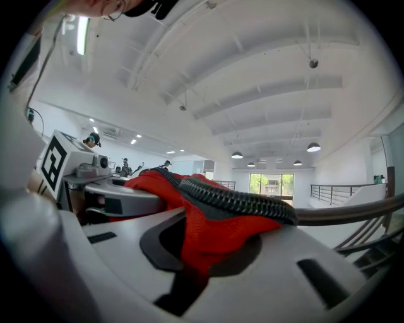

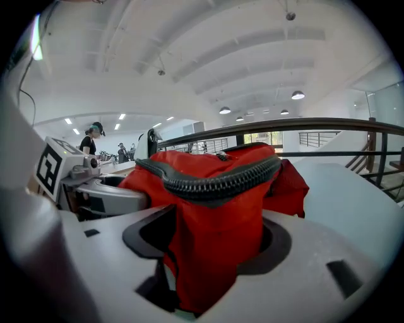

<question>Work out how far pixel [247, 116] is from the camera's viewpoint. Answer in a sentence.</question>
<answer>The camera is 19.5 feet from pixel [247, 116].</answer>
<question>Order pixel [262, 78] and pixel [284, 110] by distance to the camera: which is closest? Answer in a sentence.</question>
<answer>The closer one is pixel [262, 78].</answer>
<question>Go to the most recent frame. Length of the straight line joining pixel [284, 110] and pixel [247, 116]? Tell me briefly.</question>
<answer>Close to 8.0 feet.</answer>
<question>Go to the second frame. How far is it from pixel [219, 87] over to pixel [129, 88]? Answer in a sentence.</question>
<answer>I'd say 12.6 feet.</answer>
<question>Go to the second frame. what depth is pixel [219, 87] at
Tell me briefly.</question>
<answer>Roughly 13.0 feet from the viewpoint.</answer>
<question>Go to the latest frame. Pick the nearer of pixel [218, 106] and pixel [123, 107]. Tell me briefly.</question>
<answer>Pixel [123, 107].</answer>
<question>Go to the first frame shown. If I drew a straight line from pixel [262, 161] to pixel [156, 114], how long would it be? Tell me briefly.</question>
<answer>Close to 20.9 feet.</answer>
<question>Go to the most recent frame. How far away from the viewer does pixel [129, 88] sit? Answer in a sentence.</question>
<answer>I'd estimate 7.1 feet.</answer>
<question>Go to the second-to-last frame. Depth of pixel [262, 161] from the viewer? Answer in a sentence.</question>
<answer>The depth is 18.5 feet.</answer>
